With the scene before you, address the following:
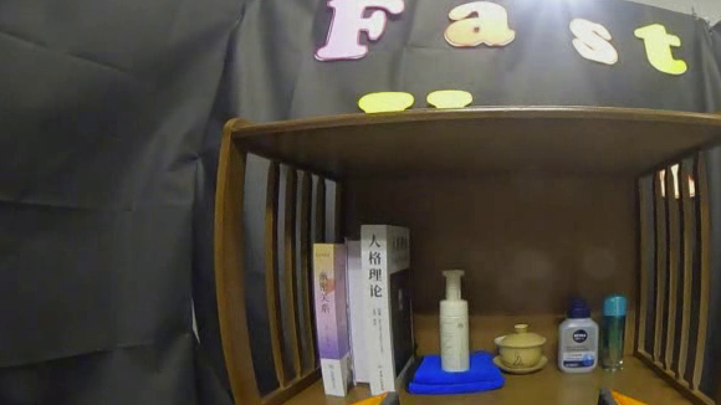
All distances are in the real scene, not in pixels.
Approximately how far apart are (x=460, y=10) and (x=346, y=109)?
0.60 meters

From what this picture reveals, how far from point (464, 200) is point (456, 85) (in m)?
0.67

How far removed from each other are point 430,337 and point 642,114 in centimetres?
53.4

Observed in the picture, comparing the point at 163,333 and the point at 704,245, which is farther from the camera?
the point at 163,333

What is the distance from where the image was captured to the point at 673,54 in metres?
1.12

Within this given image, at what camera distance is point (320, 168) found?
62.8cm

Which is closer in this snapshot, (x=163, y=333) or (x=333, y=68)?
(x=163, y=333)

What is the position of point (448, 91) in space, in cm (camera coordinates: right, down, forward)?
(25.0, -39.7, 120.2)

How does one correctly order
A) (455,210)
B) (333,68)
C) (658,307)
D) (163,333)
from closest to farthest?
(658,307), (455,210), (163,333), (333,68)

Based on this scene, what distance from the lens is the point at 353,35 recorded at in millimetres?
1324

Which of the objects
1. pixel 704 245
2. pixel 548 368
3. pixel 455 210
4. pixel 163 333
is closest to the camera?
pixel 704 245

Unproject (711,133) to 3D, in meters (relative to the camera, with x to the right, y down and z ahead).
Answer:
(0.357, -0.098, 0.307)

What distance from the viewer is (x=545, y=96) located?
1.14 m

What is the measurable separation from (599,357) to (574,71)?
42.07 inches

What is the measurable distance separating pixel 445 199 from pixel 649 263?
0.38 m

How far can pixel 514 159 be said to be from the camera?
53.5 centimetres

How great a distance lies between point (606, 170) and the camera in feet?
1.85

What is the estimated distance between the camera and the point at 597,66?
3.755ft

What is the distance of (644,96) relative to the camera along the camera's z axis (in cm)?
108.3

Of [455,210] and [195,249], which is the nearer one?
[455,210]

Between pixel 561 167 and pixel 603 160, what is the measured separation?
0.08m

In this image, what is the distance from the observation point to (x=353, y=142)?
472mm

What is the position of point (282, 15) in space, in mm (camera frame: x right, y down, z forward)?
(-355, -791, 1378)
